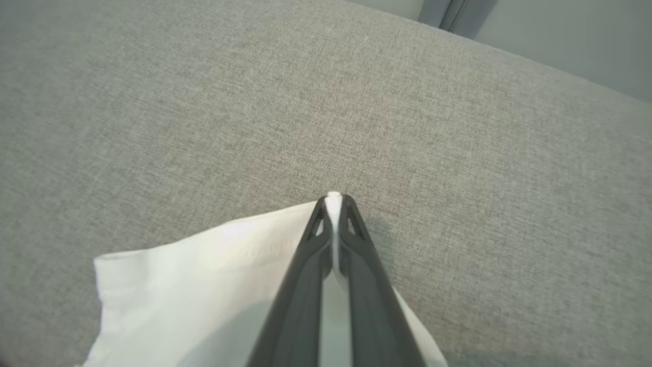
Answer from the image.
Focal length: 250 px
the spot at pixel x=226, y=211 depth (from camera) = 11.6cm
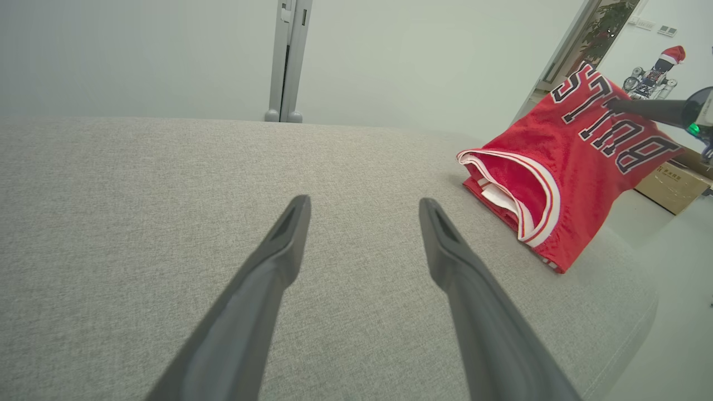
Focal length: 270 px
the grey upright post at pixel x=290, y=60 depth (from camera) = 70.4cm
